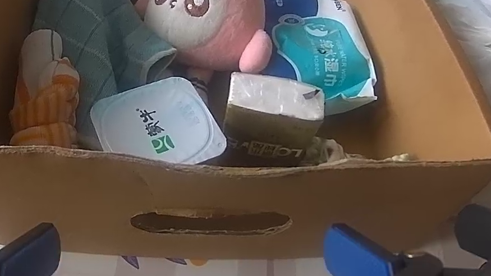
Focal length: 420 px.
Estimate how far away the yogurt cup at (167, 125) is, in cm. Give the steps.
Actual size: about 6.4 cm
Opposite edges: (100, 146), (209, 112)
Size in pixels = sqrt((209 - 100)^2 + (146 - 112)^2) = 114 px
Depth = focal length * actual size / size in pixels = 420 * 6.4 / 114 = 23.6 cm
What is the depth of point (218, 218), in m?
0.213
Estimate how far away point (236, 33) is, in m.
0.289
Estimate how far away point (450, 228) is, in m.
0.270
